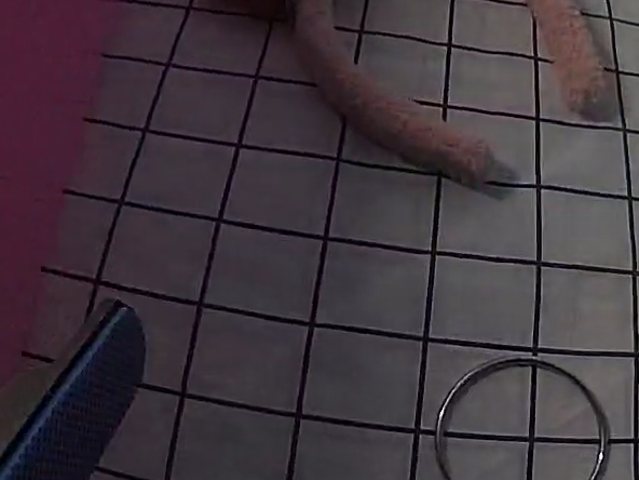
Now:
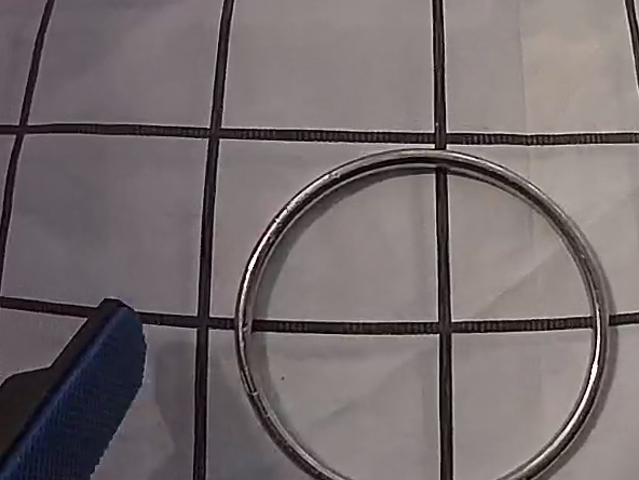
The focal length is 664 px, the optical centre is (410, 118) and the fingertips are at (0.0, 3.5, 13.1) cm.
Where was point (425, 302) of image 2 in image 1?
[523, 427]
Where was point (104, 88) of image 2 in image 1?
[360, 308]
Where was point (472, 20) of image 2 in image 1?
[554, 290]
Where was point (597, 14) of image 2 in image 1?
[617, 288]
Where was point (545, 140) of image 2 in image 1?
[585, 353]
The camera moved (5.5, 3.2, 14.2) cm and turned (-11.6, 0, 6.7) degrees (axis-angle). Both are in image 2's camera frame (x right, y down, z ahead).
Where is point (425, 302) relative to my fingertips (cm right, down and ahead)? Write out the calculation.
In image 1: (523, 427)
Lens distortion: too large to triangulate
Depth: about 12.6 cm
Right of the camera = (x - centre x) * depth / focal length = (425 - 410) * 12.6 / 664 = 0.3 cm
Down from the camera = (y - centre y) * depth / focal length = (302 - 118) * 12.6 / 664 = 3.5 cm
Offset = (right, down, depth) - fingertips = (0.3, 3.5, 12.6) - (0.0, 3.5, 13.1) = (0.3, 0.0, -0.5) cm
Would the fingertips close on that exact spot? yes
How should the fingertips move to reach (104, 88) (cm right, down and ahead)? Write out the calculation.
In image 1: (360, 308)
Lens distortion: too large to triangulate
Depth: about 13.7 cm
Right of the camera: about -6.8 cm
Down from the camera: about -0.7 cm
Offset = (right, down, depth) - fingertips = (-6.8, -0.7, 13.7) - (0.0, 3.5, 13.1) = (-6.8, -4.2, 0.6) cm
Would the fingertips close on that exact spot? no
